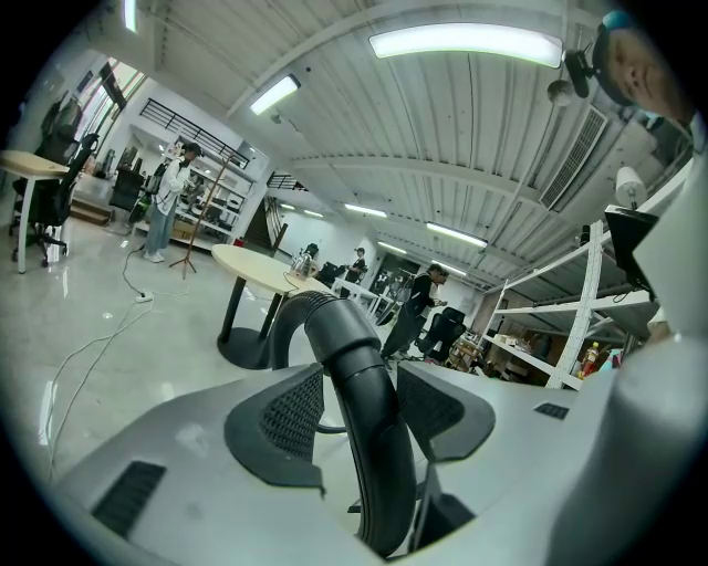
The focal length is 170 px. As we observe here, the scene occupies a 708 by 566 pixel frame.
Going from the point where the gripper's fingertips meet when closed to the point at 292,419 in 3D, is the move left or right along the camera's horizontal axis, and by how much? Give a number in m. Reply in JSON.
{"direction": "left", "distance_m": 0.042}

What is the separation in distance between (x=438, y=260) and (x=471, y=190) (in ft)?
11.117

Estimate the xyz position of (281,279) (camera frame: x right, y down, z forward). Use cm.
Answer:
(-50.8, -3.7, 104.1)

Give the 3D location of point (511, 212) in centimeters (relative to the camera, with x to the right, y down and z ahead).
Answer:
(225.0, -107.2, 189.2)

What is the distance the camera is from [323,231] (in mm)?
5705

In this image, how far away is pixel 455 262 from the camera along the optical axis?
202.85 inches

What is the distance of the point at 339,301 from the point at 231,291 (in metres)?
2.635

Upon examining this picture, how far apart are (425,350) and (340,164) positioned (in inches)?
138.99

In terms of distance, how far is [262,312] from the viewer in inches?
80.14

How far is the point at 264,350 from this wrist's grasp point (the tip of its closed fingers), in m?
1.375

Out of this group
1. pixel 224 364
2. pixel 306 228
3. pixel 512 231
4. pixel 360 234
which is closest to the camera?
pixel 224 364

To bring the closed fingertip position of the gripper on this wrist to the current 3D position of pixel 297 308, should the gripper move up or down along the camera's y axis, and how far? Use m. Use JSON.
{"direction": "up", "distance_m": 0.036}

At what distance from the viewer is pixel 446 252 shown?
508.6 cm

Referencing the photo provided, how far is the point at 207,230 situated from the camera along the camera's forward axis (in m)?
3.076

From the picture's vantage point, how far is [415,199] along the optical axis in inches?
124.28

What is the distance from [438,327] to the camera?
2277 mm

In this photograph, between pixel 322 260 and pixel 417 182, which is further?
pixel 322 260

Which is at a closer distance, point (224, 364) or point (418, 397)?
point (418, 397)

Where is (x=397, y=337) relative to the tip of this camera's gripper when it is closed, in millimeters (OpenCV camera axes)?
(529, 697, 2192)

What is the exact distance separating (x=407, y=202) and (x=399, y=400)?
12.993 feet

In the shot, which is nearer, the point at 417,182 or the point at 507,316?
the point at 507,316

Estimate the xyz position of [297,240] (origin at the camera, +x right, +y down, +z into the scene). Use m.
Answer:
(-2.390, -1.699, 6.122)

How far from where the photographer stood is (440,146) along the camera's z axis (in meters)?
1.680

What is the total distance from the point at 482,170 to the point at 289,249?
6.352m

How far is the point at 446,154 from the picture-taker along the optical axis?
1.748 m

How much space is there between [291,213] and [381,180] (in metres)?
4.614

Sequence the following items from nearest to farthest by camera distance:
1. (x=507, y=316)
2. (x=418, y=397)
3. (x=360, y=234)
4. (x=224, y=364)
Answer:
(x=418, y=397)
(x=224, y=364)
(x=507, y=316)
(x=360, y=234)
